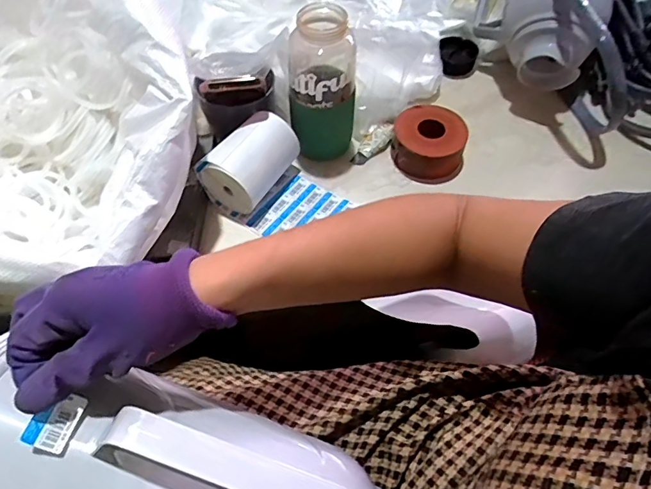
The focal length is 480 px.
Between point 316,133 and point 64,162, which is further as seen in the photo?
point 316,133

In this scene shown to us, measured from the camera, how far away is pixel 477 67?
2.584 ft

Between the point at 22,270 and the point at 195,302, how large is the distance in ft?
0.68

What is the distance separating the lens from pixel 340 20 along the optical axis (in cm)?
55.8

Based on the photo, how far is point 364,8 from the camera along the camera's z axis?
2.718 ft

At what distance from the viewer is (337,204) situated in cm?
62.5

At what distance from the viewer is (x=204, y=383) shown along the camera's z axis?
0.50 meters

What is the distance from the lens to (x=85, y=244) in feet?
1.45

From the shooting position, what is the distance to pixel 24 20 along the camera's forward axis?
521 mm

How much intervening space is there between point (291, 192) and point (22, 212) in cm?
31.0

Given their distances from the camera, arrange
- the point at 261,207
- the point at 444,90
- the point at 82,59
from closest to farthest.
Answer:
the point at 82,59 → the point at 261,207 → the point at 444,90

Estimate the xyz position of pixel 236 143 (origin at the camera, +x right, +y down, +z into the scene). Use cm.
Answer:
(-10.8, -12.2, 57.8)

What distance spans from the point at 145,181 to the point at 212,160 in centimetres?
12.4

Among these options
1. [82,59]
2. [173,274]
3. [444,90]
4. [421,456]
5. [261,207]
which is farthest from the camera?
[444,90]

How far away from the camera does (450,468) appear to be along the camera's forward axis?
0.41 m

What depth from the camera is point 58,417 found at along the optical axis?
0.991 feet

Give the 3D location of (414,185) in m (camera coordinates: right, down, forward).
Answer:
(0.121, -0.080, 0.652)

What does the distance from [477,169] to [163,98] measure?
44.0 centimetres

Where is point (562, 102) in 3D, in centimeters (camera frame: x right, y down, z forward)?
(35.9, -21.5, 72.3)

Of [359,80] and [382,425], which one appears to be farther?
[359,80]

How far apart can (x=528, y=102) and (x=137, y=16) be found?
563mm

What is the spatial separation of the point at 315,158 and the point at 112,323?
1.400 ft
